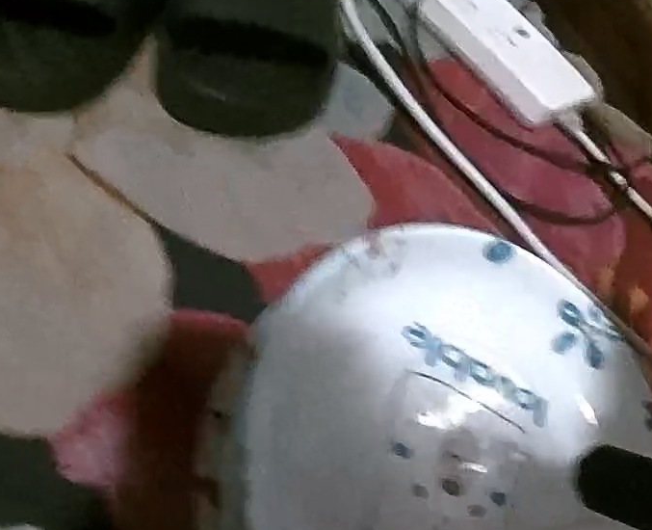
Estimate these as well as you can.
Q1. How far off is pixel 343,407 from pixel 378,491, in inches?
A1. Close to 1.2 inches.

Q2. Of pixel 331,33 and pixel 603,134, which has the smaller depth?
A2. Pixel 331,33 is nearer the lens.

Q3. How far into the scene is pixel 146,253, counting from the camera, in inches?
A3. It's 9.5 inches away.

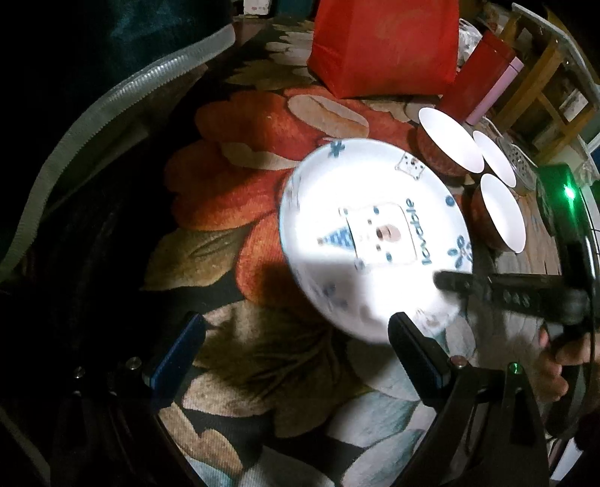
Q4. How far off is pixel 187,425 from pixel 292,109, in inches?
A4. Close to 14.1 inches.

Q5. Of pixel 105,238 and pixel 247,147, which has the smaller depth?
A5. Pixel 105,238 is nearer the lens.

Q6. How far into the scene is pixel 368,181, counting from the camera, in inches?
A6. It's 8.4 inches away.

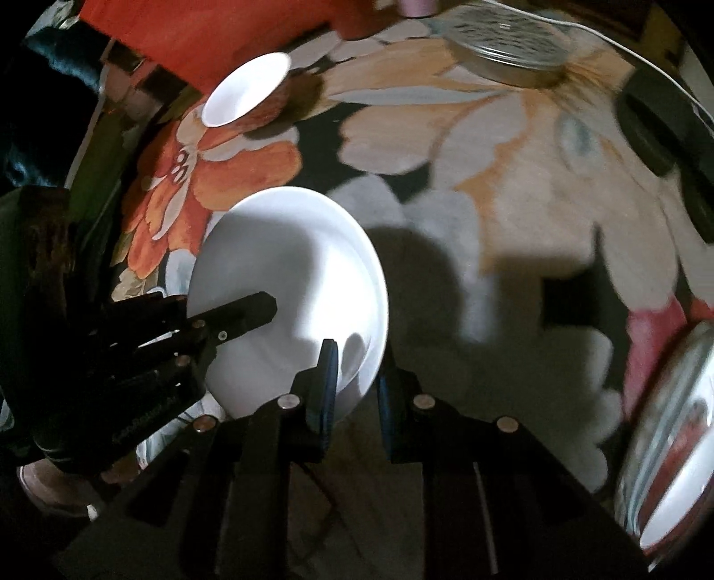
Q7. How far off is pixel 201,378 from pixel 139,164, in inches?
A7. Close to 20.1 inches.

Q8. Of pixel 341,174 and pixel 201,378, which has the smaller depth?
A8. Pixel 201,378 is nearer the lens.

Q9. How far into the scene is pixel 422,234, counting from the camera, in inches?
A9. It's 7.5 inches away.

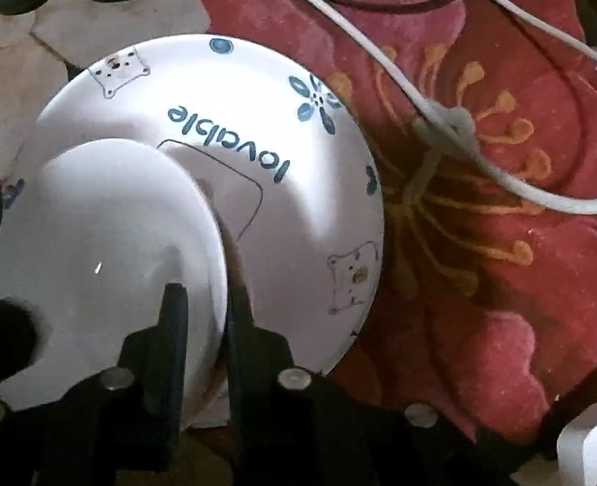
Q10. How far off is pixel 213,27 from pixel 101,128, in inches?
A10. Close to 4.6 inches.

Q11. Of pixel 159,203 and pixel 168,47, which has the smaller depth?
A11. Pixel 159,203 is nearer the lens.

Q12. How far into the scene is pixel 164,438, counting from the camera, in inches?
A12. It's 2.7 inches away.

